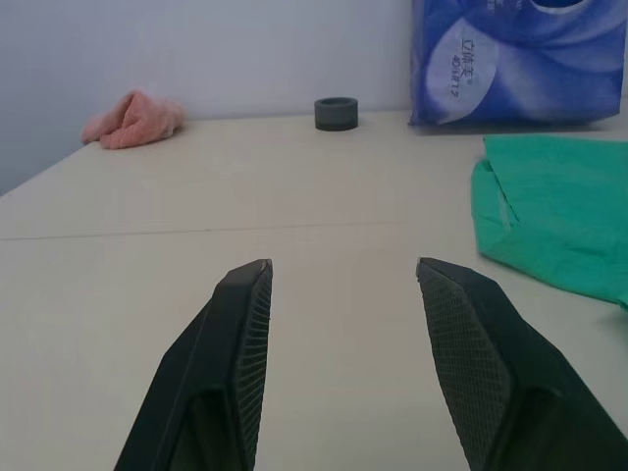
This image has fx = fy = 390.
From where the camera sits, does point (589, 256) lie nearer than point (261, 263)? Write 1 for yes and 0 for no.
0
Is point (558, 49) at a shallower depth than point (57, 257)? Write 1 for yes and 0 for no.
0
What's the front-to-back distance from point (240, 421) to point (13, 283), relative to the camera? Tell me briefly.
Compared with point (240, 421), point (13, 283) is farther from the lens by 207mm.
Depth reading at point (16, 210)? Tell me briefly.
The estimated depth of point (16, 210) from the camera is 386mm.
